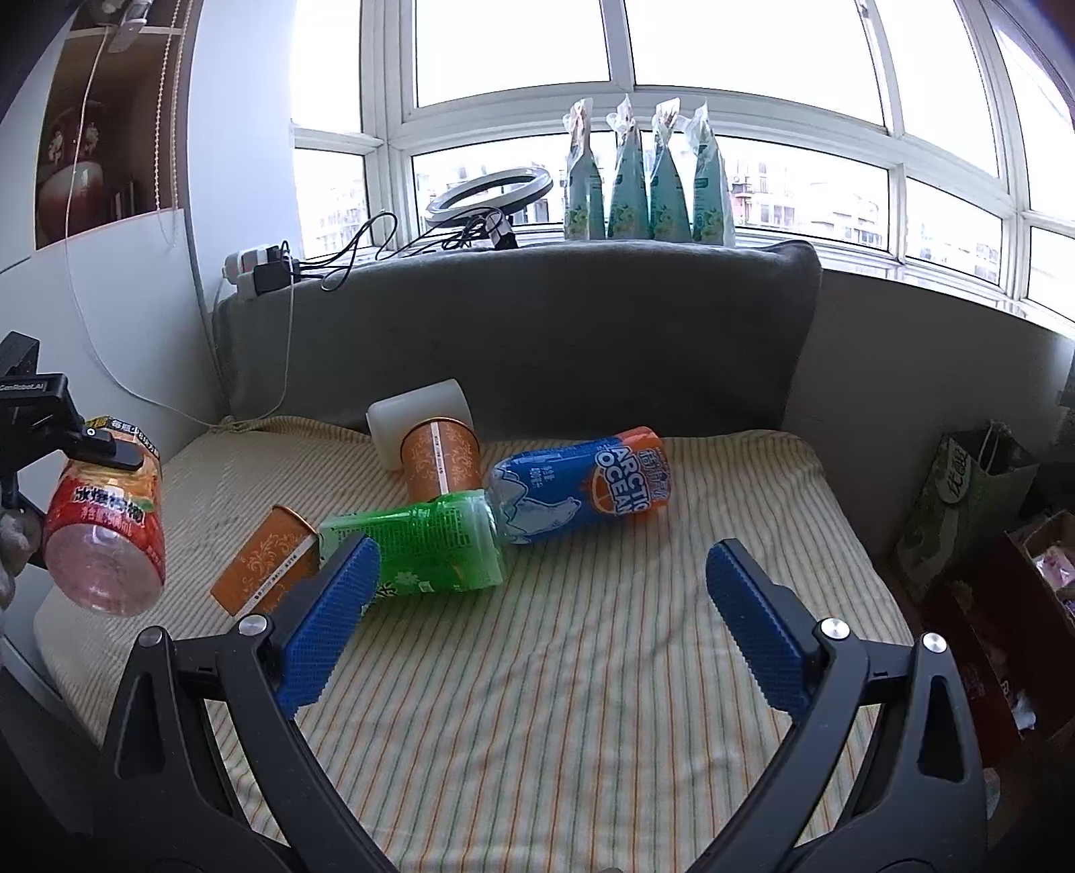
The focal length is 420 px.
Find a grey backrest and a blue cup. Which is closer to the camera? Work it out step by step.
Grey backrest: at (537, 336), depth ≈ 43.1 cm
Blue cup: at (578, 489), depth ≈ 27.8 cm
Compare the depths: 27.8 < 43.1
Answer: blue cup
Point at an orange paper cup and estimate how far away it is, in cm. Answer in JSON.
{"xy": [265, 560], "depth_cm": 21.0}
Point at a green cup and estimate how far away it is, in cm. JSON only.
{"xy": [420, 550], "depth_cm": 23.2}
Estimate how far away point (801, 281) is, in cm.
34.5
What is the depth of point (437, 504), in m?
0.251
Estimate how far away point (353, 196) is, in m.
1.005
